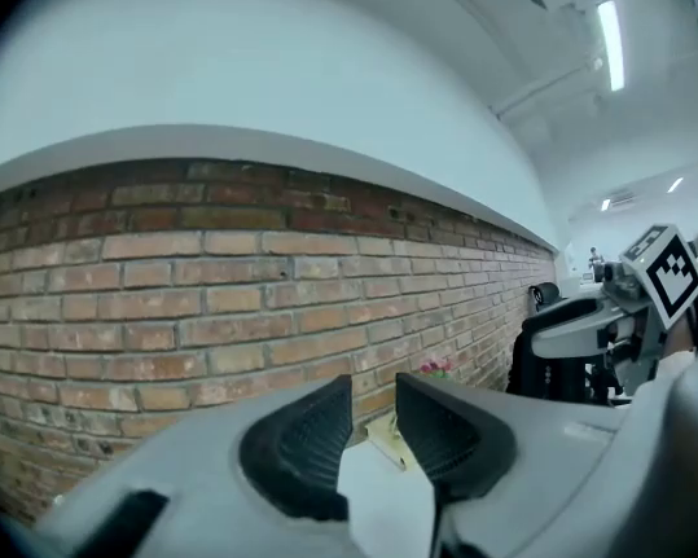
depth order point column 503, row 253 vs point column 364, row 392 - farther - Point column 503, row 253.
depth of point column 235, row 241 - 381 mm.
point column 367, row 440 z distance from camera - 414 mm.
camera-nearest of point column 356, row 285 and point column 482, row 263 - Point column 356, row 285.
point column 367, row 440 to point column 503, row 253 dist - 1190 mm.
